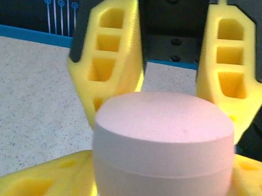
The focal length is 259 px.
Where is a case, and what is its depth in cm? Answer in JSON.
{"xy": [162, 159], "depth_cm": 6.1}
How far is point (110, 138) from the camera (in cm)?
6.6
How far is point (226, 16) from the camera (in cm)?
10.6
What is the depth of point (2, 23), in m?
0.730
